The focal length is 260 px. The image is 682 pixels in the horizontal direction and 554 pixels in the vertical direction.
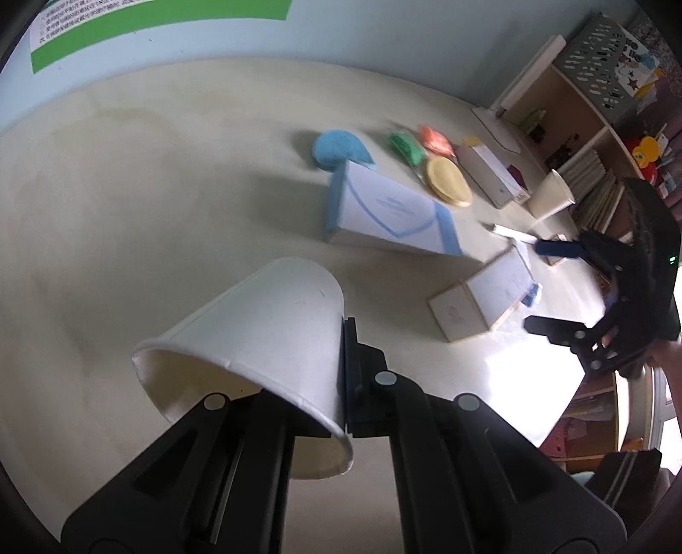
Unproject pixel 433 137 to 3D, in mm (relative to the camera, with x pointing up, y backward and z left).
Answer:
(179, -310, -125)

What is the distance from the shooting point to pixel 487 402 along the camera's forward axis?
0.221 metres

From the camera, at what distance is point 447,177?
12.03 inches

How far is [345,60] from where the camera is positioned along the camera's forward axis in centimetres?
36.3

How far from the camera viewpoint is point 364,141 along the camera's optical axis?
1.013 feet

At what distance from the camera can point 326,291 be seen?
0.132 metres

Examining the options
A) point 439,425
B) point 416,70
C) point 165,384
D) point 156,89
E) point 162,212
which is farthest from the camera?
point 416,70

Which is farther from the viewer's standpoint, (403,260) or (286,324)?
(403,260)

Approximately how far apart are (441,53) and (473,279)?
50.2cm

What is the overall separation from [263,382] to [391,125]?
38.8 cm

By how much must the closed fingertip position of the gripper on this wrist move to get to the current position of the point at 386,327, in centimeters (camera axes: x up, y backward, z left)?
(-1.6, -8.8, -3.9)

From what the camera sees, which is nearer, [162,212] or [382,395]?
[382,395]

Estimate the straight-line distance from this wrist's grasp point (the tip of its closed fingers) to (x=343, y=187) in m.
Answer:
0.114

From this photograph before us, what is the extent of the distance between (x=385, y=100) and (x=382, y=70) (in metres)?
0.103

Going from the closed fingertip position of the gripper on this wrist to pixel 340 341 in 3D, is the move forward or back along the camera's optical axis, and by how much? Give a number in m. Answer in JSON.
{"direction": "back", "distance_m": 0.027}

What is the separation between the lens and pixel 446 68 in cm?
41.9

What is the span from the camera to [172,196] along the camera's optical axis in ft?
0.656

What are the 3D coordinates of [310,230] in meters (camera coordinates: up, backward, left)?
(0.034, -0.232, 0.028)

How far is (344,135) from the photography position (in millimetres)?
255

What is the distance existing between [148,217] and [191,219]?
0.044 m

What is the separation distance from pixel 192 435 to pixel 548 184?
0.537 meters

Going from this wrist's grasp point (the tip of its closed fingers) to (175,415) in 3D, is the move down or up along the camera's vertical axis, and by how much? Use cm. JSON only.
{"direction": "down", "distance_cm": 3.1}

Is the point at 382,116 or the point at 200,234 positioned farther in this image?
the point at 382,116

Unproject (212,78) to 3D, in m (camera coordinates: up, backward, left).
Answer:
(0.289, -0.283, 0.196)

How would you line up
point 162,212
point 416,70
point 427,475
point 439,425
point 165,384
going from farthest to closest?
point 416,70, point 162,212, point 165,384, point 439,425, point 427,475

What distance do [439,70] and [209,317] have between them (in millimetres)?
621

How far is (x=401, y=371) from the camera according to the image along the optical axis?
8.14 inches
